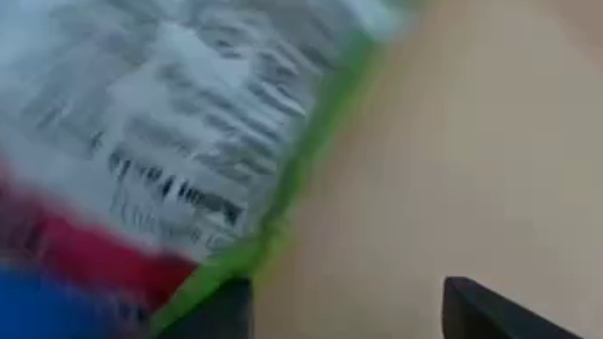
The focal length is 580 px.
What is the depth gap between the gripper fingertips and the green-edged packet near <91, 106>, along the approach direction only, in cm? 1.7 cm
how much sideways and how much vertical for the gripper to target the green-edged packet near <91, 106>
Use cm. 5.2 cm to the left, 3.3 cm up
